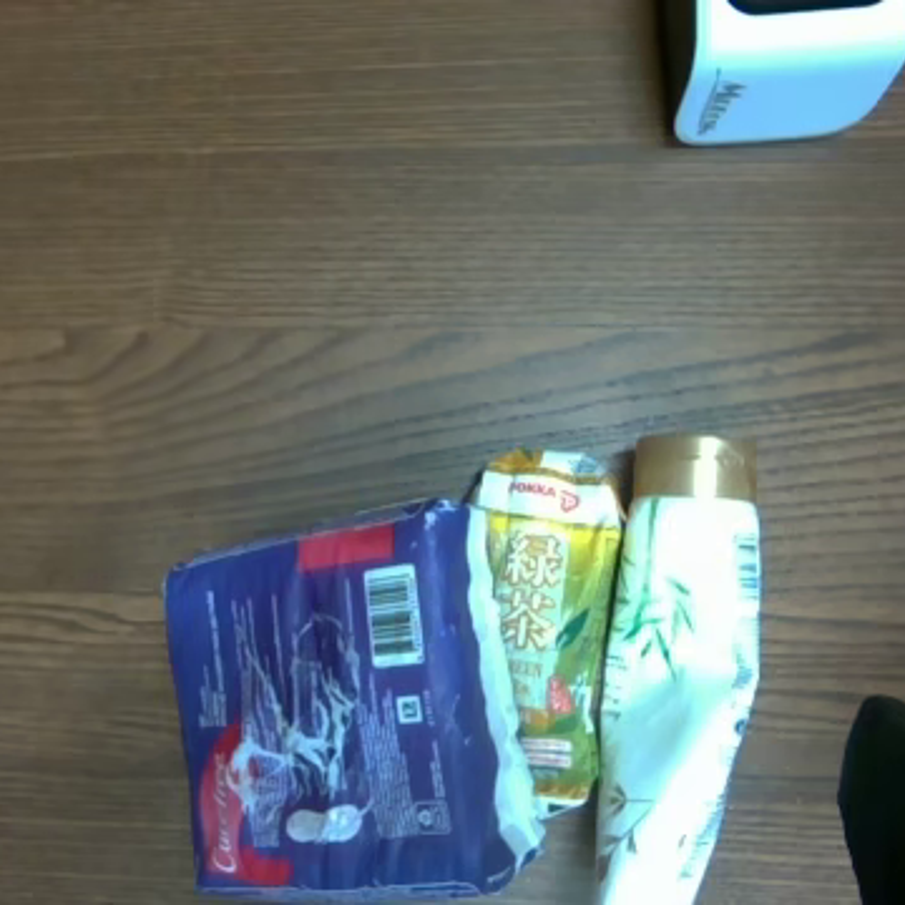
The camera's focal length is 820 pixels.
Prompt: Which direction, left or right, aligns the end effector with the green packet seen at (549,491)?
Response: Right for the green packet seen at (549,491).

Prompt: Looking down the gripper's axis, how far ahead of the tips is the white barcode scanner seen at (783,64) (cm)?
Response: About 29.9 cm along the axis.

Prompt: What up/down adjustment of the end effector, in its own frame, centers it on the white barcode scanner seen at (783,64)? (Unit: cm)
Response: It's 7.0 cm up.

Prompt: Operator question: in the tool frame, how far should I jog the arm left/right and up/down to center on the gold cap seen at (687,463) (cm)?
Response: In the gripper's own frame, pointing the fingers straight at the gold cap seen at (687,463) calls for a shift of 11.3 cm to the right and 7.1 cm down.

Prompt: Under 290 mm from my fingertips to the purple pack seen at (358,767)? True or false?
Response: True

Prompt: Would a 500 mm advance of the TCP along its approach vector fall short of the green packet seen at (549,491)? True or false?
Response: False

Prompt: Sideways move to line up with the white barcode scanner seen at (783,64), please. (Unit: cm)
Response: Around 15.8 cm to the right.

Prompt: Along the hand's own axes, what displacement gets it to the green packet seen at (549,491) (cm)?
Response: Move the gripper 6.1 cm to the right, 8.6 cm down and 21.8 cm forward.

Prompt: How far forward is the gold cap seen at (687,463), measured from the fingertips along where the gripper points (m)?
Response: About 0.214 m, forward only.

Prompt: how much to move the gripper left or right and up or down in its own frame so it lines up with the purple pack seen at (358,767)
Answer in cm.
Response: The alignment correction needed for the purple pack seen at (358,767) in the gripper's own frame is 1.3 cm to the left and 13.9 cm down.

